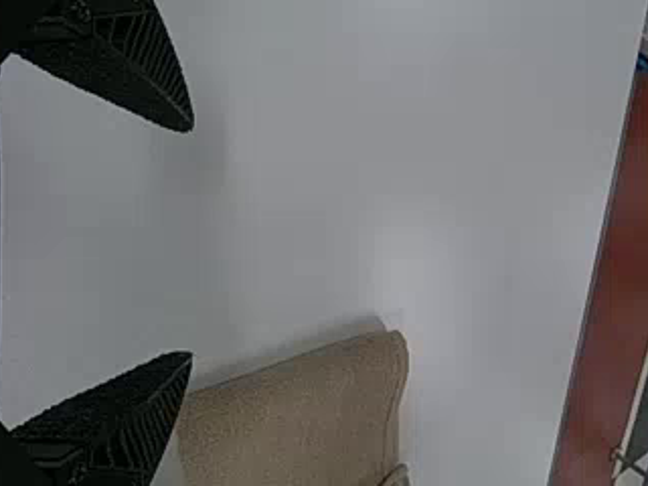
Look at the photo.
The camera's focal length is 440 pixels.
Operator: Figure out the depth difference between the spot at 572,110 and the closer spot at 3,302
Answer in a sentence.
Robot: With the spot at 3,302 set to zero depth, the spot at 572,110 sits at 15.2 centimetres.
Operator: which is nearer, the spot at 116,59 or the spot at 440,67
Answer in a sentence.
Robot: For the spot at 116,59 versus the spot at 440,67, closer to the camera is the spot at 116,59.
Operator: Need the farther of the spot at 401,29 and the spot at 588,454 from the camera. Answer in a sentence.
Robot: Of the spot at 401,29 and the spot at 588,454, the camera is farther from the spot at 588,454.
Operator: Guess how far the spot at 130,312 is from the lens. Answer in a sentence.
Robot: As far as I can tell, the spot at 130,312 is 25.9 centimetres from the camera.
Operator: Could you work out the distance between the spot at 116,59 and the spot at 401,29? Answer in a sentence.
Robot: Measured in 3D, the distance from the spot at 116,59 to the spot at 401,29 is 20.1 centimetres.
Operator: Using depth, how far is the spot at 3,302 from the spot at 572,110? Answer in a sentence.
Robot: Going straight from the spot at 3,302 to the spot at 572,110 covers 44.1 centimetres.
